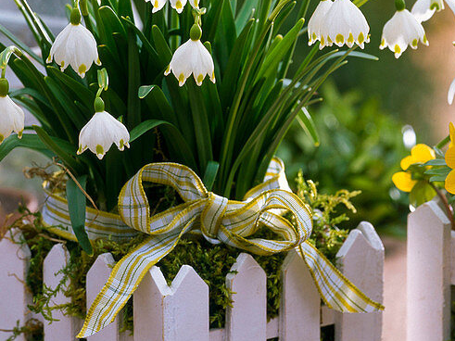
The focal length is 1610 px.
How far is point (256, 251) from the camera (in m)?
0.728
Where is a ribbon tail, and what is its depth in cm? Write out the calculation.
Position in the image: (334, 283)
Edge pixels: (297, 246), (379, 310)
Apparent size = sqrt((379 - 297)^2 + (310 - 246)^2) = 104 px
Actual size: about 4.8 cm
Distance from the camera = focal length * actual size / apparent size = 1610 * 4.8 / 104 = 74.3 cm
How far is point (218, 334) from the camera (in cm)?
72.5
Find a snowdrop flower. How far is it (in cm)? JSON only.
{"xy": [1, 115], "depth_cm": 67.1}
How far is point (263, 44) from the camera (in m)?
0.728
